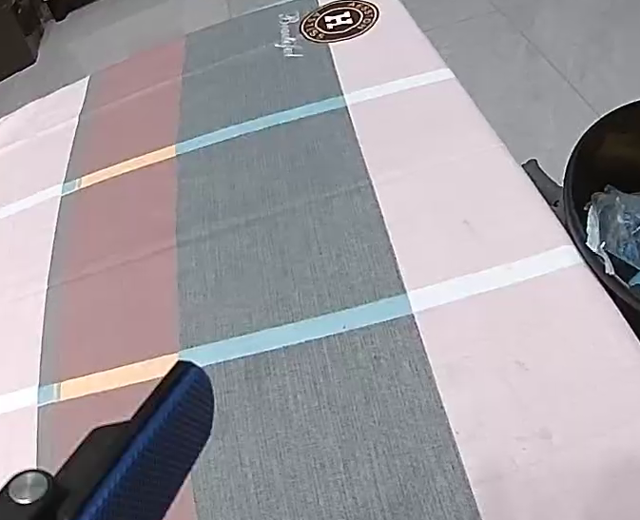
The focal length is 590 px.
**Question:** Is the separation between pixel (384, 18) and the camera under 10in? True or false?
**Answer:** false

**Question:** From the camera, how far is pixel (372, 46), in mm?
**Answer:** 525mm

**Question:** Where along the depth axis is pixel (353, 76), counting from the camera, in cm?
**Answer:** 50.3cm

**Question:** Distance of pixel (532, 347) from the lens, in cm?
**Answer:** 31.9cm

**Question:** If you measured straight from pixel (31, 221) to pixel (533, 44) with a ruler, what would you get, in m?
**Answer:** 1.047m

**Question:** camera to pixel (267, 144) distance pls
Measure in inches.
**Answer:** 18.7in

